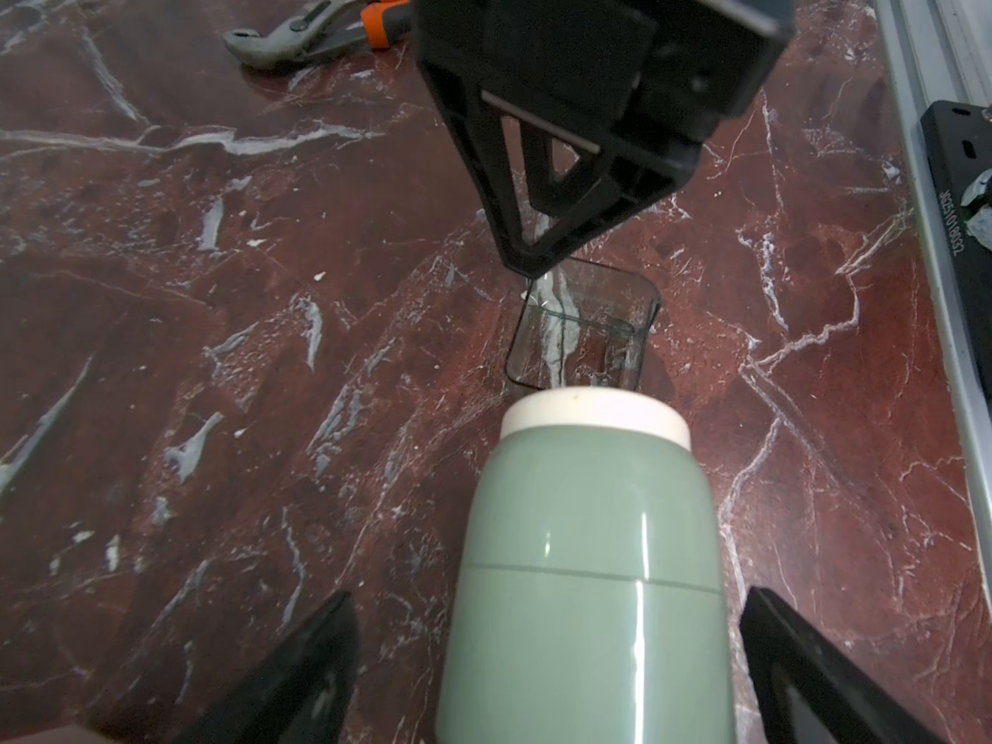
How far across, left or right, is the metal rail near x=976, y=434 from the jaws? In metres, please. right by 0.184 metres
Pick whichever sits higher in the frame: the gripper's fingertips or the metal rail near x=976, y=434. the metal rail near x=976, y=434
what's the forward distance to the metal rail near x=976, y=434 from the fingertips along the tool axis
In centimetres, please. 8.6 centimetres
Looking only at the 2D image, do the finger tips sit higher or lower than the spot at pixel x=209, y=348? lower
